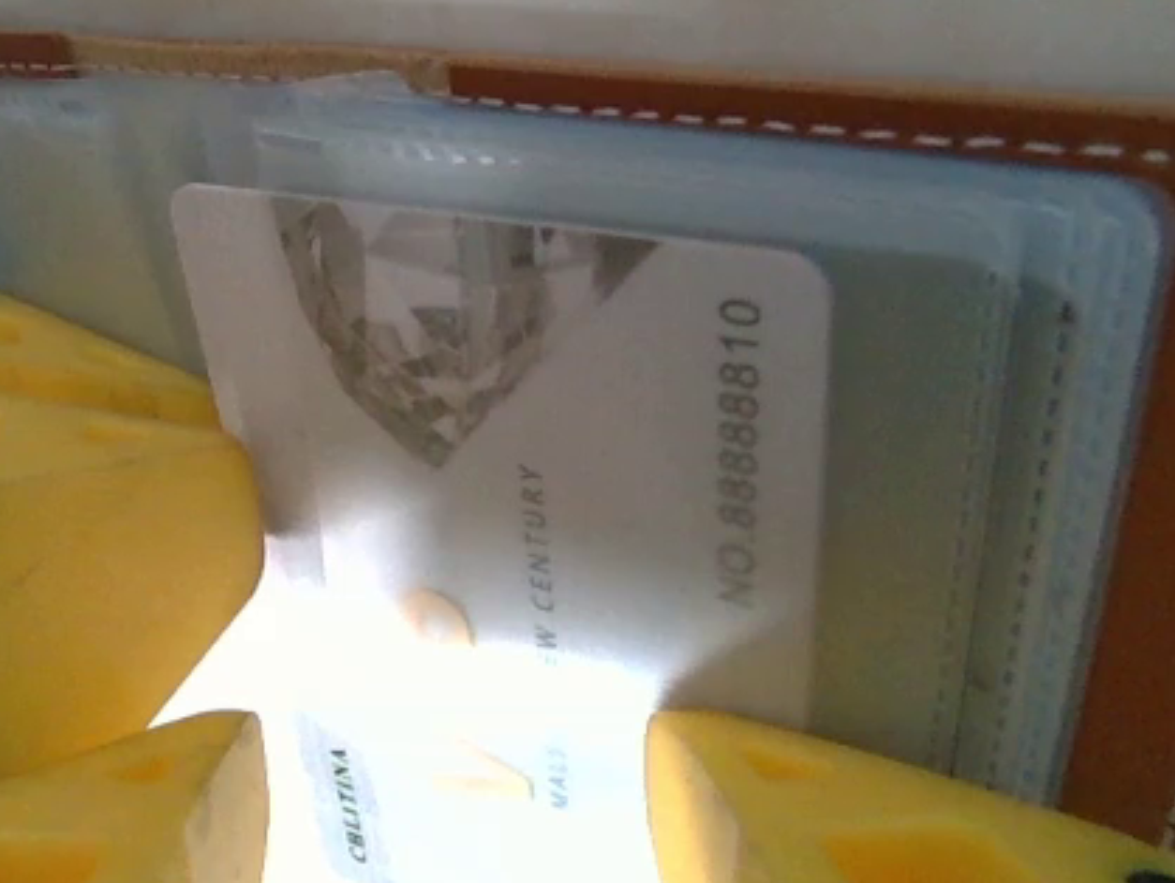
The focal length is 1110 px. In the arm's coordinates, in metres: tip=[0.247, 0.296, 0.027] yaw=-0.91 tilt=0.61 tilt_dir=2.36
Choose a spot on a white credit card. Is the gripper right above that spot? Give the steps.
White credit card: at (532, 442)
Spot straight below the gripper: (510, 702)
Error right in the image ~ 0.001 m
Error up in the image ~ 0.029 m
Image right, in the arm's axes = (cos(yaw), sin(yaw)) = (cos(-0.91), sin(-0.91)) = (0.614, -0.790)
Image up, in the arm's axes = (-sin(yaw), cos(yaw)) = (0.790, 0.614)
Move = error right * image right + error up * image up = 0.001 * (0.614, -0.790) + 0.029 * (0.790, 0.614) = (0.024, 0.017) m
Goal = tip + move = (0.247, 0.296) + (0.024, 0.017) = (0.271, 0.313) m
Distance to move = sqrt(0.024**2 + 0.017**2) = 0.029 m
Lined up (within 0.02 m)? 0.029 >= 0.02, so no
